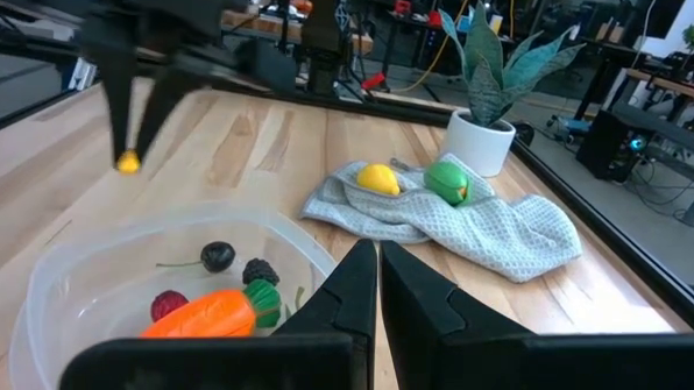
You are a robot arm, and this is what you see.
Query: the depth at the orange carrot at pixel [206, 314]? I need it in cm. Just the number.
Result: 20.5
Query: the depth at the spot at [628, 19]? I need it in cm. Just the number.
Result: 355.0
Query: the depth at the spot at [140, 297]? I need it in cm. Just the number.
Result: 26.8
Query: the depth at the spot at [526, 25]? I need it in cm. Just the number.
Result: 427.8
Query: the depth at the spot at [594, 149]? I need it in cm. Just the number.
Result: 338.5
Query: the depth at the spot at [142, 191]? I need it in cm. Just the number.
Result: 38.2
